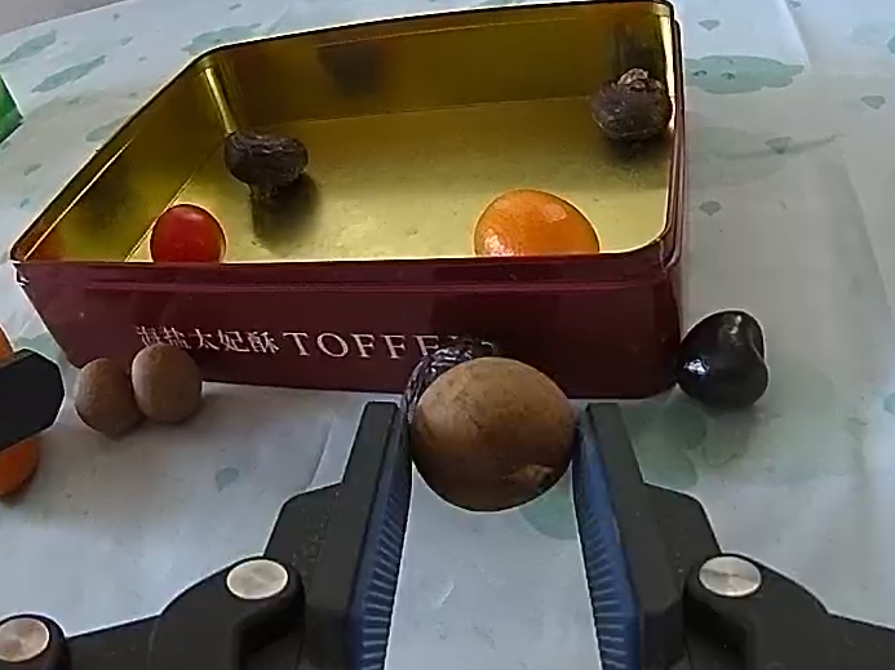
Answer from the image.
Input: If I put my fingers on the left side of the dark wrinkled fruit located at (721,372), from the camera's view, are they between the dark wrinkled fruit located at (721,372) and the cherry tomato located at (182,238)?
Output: yes
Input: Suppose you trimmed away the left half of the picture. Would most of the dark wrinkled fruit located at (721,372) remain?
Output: yes
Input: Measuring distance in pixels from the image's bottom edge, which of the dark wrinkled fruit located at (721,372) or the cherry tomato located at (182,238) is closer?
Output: the dark wrinkled fruit
